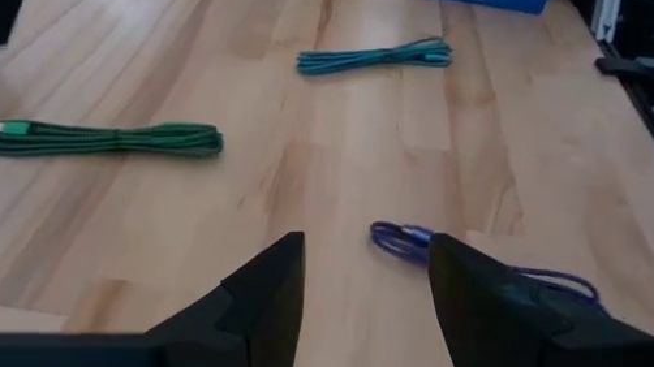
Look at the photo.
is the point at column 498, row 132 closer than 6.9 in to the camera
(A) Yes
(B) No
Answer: (B) No
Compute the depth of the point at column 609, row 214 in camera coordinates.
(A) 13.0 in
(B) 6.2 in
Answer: (A) 13.0 in
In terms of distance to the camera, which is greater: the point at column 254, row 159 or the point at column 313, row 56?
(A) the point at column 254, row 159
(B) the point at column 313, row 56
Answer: (B) the point at column 313, row 56
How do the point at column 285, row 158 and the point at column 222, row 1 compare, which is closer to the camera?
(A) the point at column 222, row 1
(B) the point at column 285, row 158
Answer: (B) the point at column 285, row 158
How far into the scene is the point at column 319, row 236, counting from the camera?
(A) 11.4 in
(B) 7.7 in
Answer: (A) 11.4 in
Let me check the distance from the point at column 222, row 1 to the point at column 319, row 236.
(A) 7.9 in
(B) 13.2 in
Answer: (B) 13.2 in
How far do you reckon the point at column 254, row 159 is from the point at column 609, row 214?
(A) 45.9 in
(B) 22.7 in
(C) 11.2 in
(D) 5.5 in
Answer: (C) 11.2 in
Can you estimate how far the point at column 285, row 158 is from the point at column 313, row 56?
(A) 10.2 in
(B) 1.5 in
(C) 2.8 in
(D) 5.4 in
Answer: (D) 5.4 in
